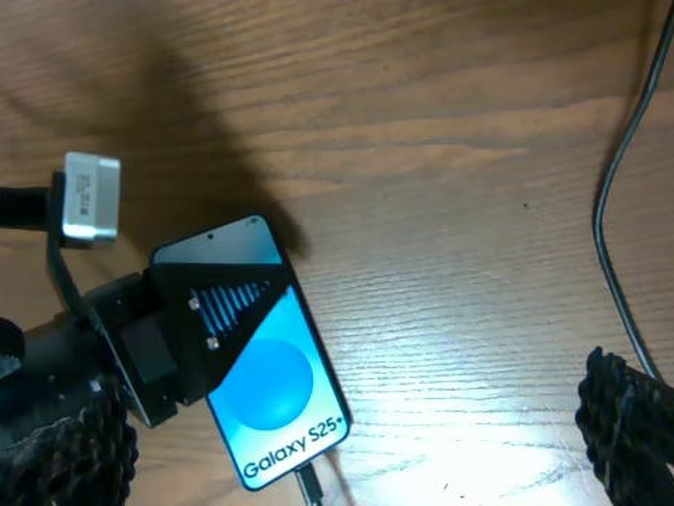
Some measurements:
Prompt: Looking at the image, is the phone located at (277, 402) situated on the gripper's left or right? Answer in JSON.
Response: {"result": "left"}

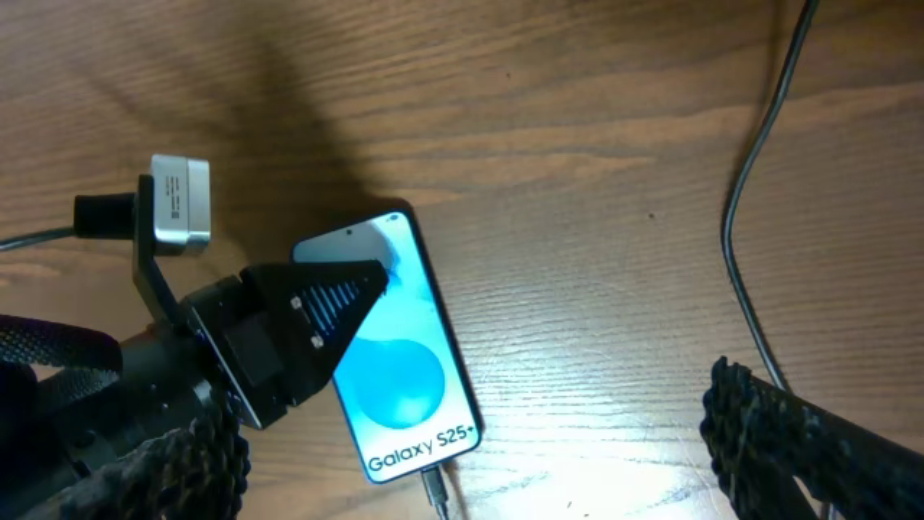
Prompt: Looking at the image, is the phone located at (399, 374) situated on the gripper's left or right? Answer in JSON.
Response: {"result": "left"}

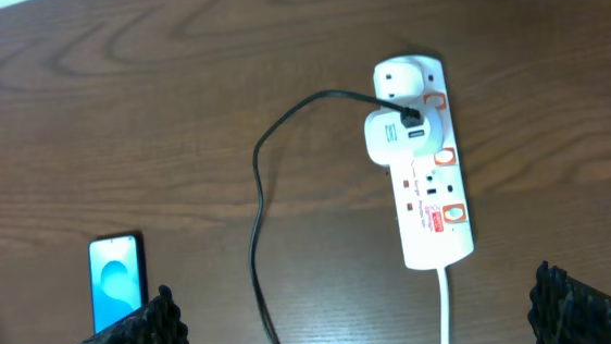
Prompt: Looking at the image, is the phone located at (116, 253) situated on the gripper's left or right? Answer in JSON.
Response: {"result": "left"}

